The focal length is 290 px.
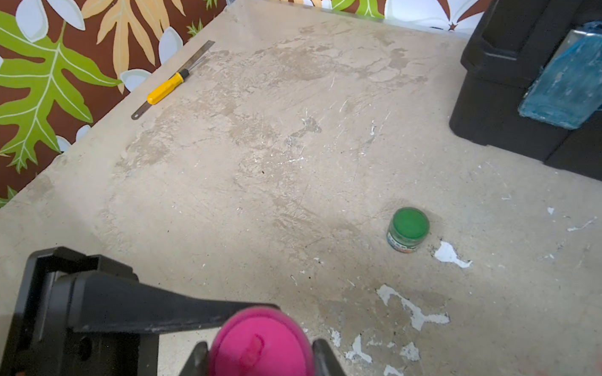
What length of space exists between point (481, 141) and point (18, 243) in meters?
0.629

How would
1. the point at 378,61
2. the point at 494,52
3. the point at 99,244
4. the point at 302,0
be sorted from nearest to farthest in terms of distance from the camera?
the point at 494,52 → the point at 99,244 → the point at 378,61 → the point at 302,0

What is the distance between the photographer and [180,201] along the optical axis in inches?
14.56

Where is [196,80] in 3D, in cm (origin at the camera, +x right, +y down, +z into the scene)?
(-19.2, -18.4, 50.4)

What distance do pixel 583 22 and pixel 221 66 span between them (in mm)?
455

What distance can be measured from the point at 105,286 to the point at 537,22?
34.2 cm

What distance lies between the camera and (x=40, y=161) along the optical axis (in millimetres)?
457

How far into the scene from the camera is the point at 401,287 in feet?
0.976

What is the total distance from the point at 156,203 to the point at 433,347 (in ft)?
1.146

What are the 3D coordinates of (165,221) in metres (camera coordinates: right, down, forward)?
(-0.180, 0.042, 0.356)

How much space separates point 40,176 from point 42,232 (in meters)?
0.113

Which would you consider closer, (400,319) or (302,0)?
(400,319)

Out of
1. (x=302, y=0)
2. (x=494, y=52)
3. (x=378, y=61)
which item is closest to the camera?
(x=494, y=52)

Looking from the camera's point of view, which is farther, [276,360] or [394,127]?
[394,127]

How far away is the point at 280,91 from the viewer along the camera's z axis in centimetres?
46.4

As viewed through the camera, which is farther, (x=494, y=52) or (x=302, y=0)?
(x=302, y=0)

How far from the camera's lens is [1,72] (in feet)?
1.211

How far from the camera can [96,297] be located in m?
0.098

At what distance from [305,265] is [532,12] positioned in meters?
0.277

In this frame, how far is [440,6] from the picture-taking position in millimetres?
515

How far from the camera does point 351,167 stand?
1.233ft

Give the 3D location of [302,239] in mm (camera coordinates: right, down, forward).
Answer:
(-1, 55, 330)

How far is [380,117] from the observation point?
417mm
